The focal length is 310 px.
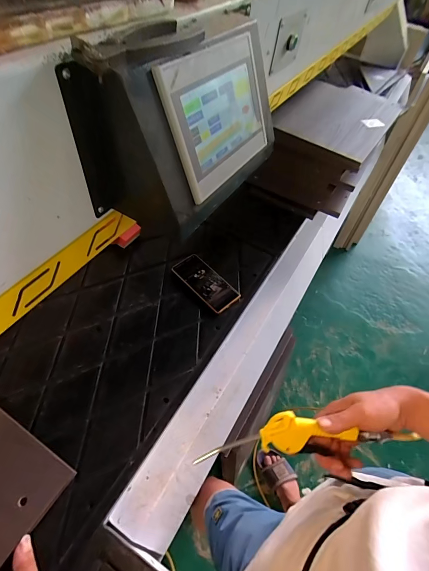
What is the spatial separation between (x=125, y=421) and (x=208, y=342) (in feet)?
0.694

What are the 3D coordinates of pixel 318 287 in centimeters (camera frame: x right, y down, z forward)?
(62.1, 1.3, 182.4)

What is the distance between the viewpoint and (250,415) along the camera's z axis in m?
0.838

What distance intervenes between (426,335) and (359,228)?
0.781m

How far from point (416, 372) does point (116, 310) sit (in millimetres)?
1563

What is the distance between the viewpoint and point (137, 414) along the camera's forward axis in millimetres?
542

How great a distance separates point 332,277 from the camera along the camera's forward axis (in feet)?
6.209

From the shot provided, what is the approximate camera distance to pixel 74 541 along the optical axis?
43.3 cm

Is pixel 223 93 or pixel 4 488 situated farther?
pixel 4 488

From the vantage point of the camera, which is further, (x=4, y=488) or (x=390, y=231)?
(x=390, y=231)

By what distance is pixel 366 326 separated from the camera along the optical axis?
171.9 cm

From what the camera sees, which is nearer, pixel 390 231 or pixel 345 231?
pixel 345 231

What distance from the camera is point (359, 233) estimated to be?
2.097 m

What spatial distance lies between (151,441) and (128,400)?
3.34 inches

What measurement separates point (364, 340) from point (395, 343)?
0.553ft

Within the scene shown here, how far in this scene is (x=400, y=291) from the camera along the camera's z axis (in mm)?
1894

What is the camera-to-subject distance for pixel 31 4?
0.887 ft

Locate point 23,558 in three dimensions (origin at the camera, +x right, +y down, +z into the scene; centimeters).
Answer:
(-25.0, 35.8, 40.0)

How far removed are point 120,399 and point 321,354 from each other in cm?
127.5

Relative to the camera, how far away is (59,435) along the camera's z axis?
0.507m

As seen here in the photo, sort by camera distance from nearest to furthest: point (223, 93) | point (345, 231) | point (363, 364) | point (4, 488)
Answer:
point (223, 93)
point (4, 488)
point (363, 364)
point (345, 231)

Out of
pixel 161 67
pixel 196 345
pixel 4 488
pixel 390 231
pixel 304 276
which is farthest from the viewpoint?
pixel 390 231

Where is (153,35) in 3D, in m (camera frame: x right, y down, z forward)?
(-0.066, -0.272, 0.331)
